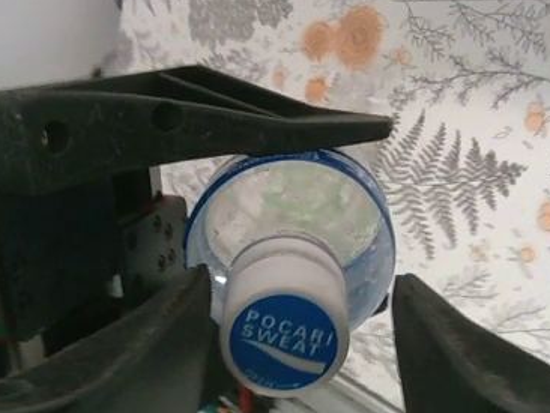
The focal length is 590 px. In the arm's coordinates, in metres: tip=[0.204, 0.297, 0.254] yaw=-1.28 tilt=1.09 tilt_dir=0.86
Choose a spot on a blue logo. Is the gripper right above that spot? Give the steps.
Blue logo: pixel (286, 326)
Spot straight below the gripper: (301, 282)
Offset right in the picture ≈ 0.013 m, after correcting for the viewing angle (in raw pixels, the point is left of the landing spot)
Offset up in the picture ≈ -0.007 m
Picture right, in the arm's axes = (cos(yaw), sin(yaw)) = (cos(-1.28), sin(-1.28)) = (0.287, -0.958)
Picture up, in the arm's axes = (-sin(yaw), cos(yaw)) = (0.958, 0.287)
Move = offset right × picture right + offset up × picture up = 0.013 × (0.287, -0.958) + (-0.007) × (0.958, 0.287) = (-0.003, -0.014) m
Target = tip + move = (0.204, 0.297) + (-0.003, -0.014) = (0.201, 0.283) m
Distance to move = √((-0.003)² + (-0.014)²) = 0.014 m
Lined up (within 0.02 m)? 0.014 < 0.02, so yes
